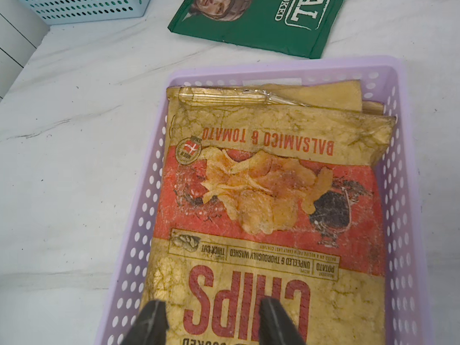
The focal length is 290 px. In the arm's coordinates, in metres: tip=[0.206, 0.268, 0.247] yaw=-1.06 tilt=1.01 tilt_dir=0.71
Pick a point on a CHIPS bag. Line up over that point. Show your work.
CHIPS bag: at (270, 224)
Going straight down, the gripper lands at: (281, 322)
Error right in the picture ~ 0.003 m
Error up in the picture ~ 0.074 m
Picture right, in the arm's axes = (cos(yaw), sin(yaw)) = (cos(-1.06), sin(-1.06)) = (0.489, -0.872)
Picture up, in the arm's axes = (-sin(yaw), cos(yaw)) = (0.872, 0.489)
Move = error right * picture right + error up * picture up = 0.003 * (0.489, -0.872) + 0.074 * (0.872, 0.489) = (0.066, 0.034) m
Goal = tip + move = (0.206, 0.268) + (0.066, 0.034) = (0.272, 0.302) m
Length of the move = sqrt(0.066**2 + 0.034**2) = 0.074 m
Already lined up (within 0.02 m)? 0.074 >= 0.02, so no
